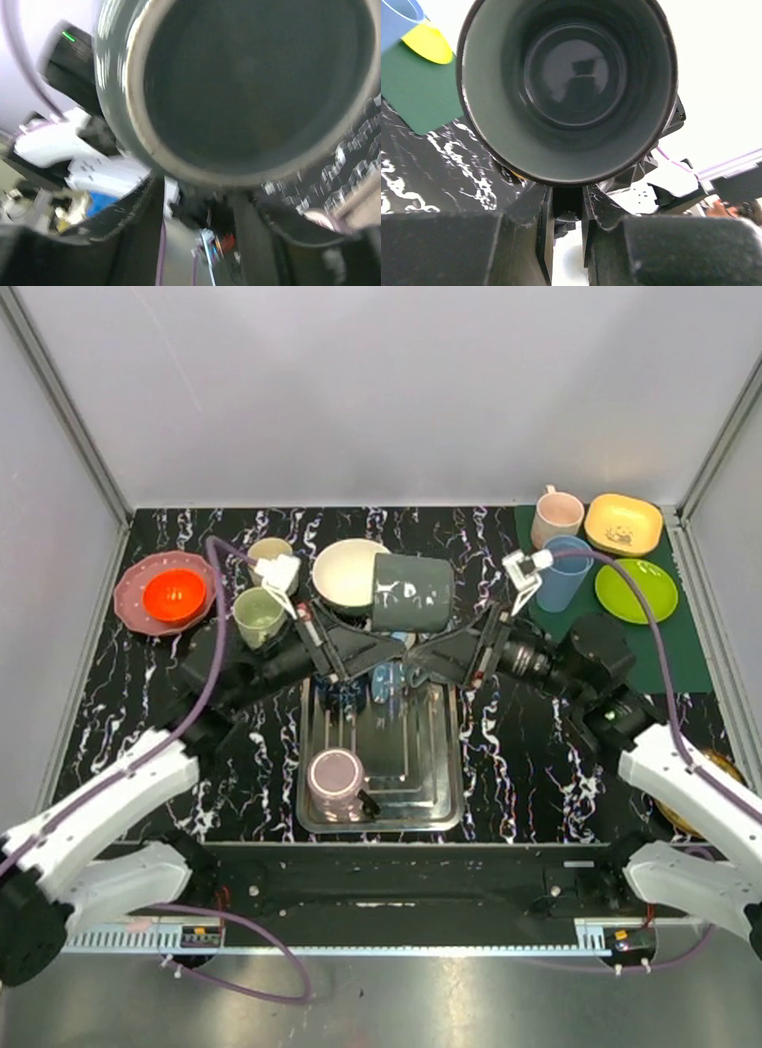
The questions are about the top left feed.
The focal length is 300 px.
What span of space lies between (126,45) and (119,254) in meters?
0.049

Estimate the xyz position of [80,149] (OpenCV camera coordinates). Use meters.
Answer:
(-0.145, 0.008, 0.397)

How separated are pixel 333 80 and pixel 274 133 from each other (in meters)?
0.024

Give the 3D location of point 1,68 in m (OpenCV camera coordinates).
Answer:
(-0.425, -0.167, 0.677)

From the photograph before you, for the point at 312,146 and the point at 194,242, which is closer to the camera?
the point at 312,146

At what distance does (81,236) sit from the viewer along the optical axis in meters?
0.068

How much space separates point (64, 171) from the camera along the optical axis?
0.517m

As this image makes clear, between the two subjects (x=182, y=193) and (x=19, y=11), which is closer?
(x=182, y=193)

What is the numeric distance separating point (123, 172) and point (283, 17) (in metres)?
0.487

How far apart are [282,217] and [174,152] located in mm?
36

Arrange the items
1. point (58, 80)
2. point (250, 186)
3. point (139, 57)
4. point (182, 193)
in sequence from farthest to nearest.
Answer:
point (182, 193)
point (58, 80)
point (250, 186)
point (139, 57)

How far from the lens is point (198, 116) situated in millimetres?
86

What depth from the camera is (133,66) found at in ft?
0.245

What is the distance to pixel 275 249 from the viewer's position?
59 mm

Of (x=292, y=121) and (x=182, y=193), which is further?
(x=182, y=193)

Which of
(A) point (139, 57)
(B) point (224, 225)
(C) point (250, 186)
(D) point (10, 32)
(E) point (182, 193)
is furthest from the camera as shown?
(D) point (10, 32)

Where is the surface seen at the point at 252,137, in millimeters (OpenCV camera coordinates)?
(19, -2, 91)

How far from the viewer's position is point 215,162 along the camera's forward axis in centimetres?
9.2

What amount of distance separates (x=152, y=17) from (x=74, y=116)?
0.352 m

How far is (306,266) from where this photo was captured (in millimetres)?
48

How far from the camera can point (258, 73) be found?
83 millimetres

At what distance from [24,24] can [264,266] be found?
0.732 m

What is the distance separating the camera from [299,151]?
0.094m
